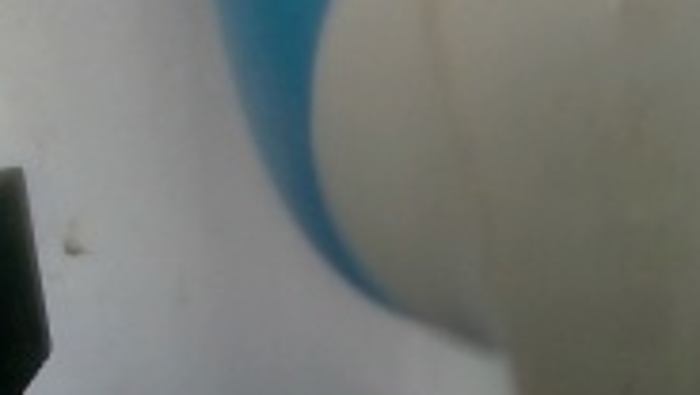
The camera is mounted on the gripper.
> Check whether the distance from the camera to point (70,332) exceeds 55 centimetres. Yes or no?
no
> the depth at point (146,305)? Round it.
Estimated at 30 centimetres.
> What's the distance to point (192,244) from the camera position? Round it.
About 29 centimetres from the camera.
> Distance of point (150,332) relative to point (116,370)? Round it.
Roughly 2 centimetres in a straight line.
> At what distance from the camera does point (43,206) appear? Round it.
Maybe 28 centimetres.
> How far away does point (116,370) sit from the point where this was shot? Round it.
Point (116,370) sits about 31 centimetres away.
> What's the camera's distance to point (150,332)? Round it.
Around 30 centimetres.
